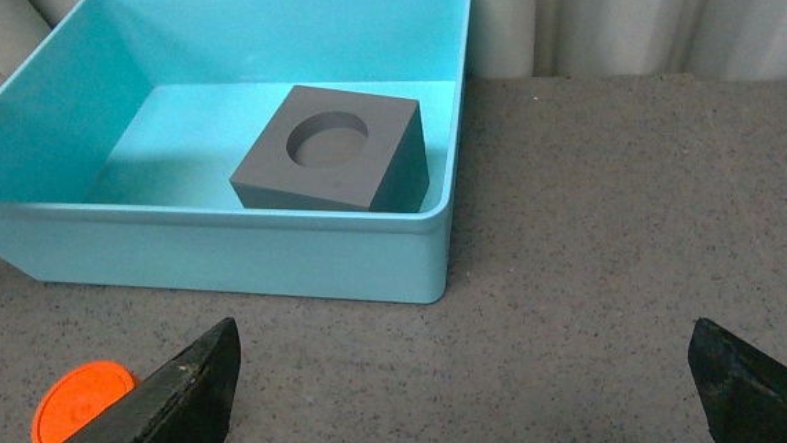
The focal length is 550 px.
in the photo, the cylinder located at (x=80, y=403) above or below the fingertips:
Below.
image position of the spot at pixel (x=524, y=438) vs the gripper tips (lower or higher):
Lower.
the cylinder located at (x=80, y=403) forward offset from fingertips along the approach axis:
9.0 cm.
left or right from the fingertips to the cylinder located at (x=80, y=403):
Left.
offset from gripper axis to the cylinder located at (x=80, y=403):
15.5 cm to the left and 12.6 cm down.
